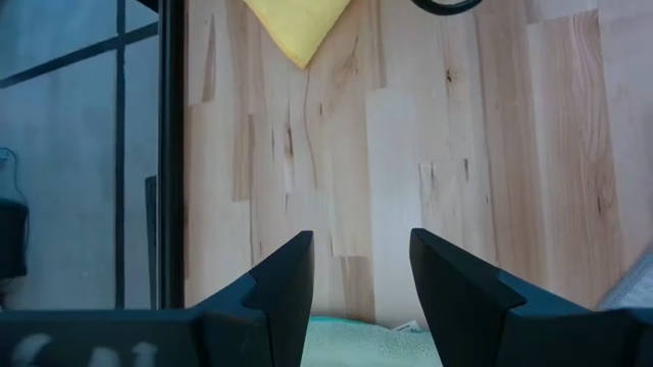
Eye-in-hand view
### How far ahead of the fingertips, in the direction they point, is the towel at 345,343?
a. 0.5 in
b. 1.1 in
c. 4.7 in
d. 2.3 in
c.

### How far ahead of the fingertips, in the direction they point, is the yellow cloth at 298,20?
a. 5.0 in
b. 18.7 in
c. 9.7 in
c.

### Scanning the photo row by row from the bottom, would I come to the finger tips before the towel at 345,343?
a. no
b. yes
a.

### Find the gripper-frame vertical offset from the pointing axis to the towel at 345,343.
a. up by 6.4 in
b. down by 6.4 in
b.

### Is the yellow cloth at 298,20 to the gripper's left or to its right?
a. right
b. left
b.

